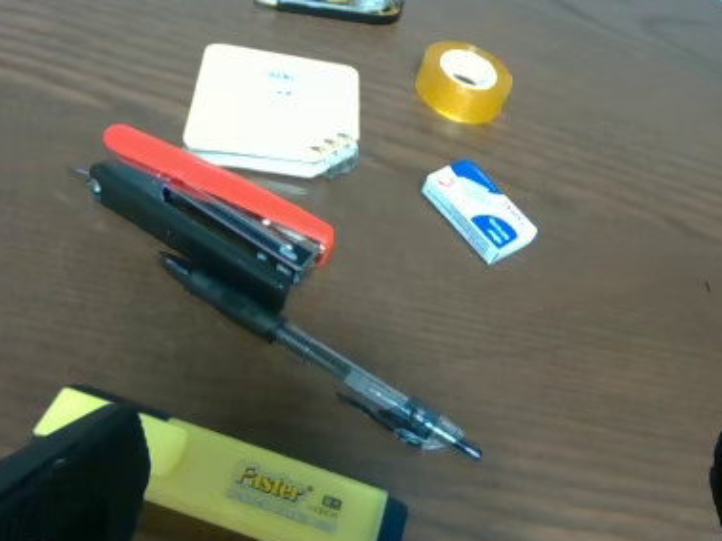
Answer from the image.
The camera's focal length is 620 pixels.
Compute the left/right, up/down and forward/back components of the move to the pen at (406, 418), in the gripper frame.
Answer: 0.6 cm left, 9.3 cm down, 10.1 cm forward
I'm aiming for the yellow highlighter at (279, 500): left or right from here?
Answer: left
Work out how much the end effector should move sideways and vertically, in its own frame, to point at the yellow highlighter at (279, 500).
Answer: 4.5 cm left, 9.0 cm down
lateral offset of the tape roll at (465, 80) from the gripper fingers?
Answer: 2.3 cm right
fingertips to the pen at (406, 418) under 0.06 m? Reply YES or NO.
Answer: NO
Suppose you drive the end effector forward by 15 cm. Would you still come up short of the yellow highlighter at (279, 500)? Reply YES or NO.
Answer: NO
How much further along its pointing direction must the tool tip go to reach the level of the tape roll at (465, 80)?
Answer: 29.1 cm
